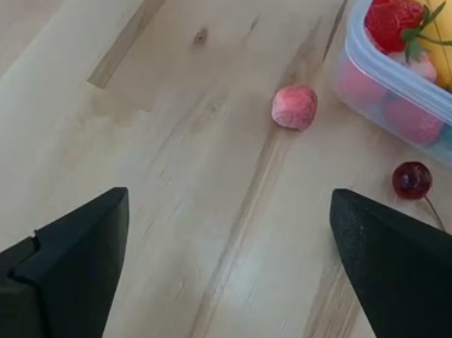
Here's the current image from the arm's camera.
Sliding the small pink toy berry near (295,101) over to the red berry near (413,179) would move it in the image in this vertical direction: down.
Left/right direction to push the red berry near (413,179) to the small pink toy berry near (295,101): left.
